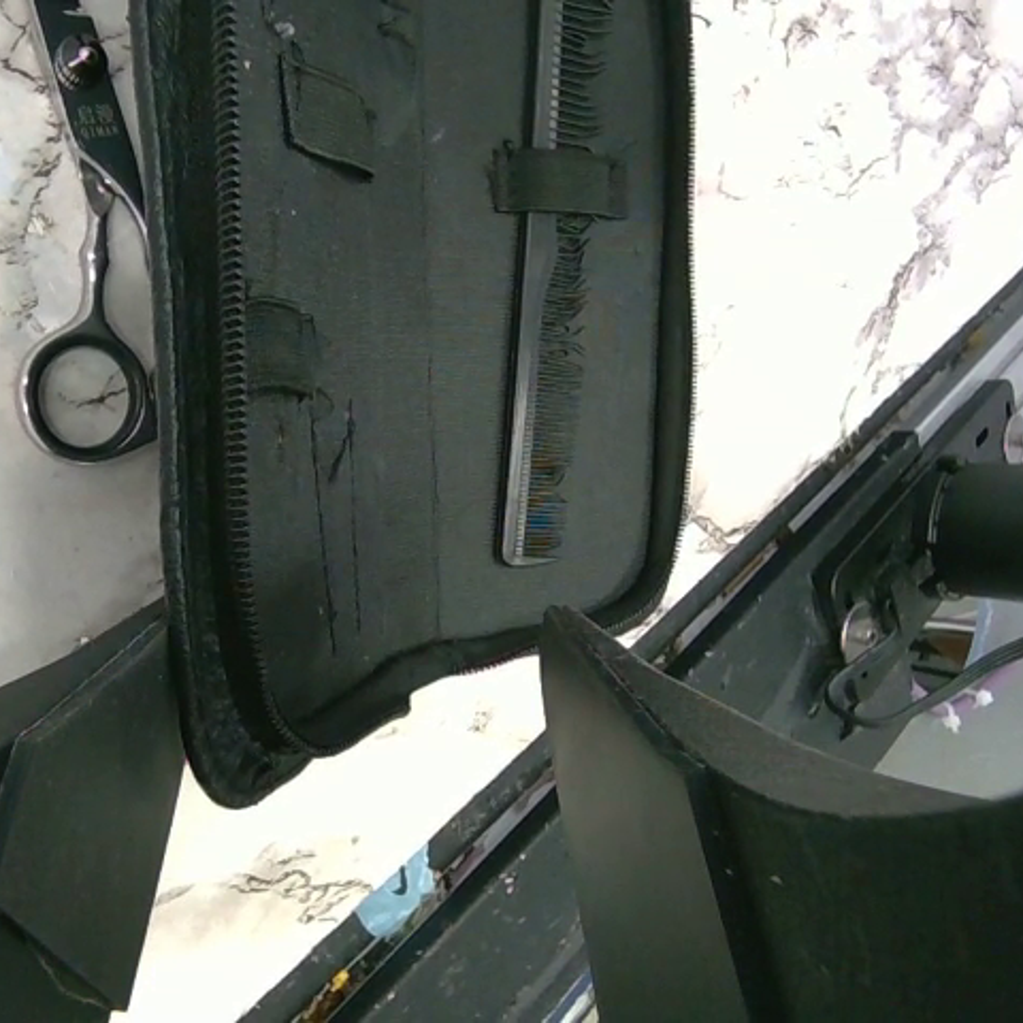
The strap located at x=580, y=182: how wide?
16 millimeters
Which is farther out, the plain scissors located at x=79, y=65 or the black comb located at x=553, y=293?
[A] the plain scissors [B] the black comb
[B] the black comb
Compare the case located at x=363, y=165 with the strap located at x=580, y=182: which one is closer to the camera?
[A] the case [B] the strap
[A] the case
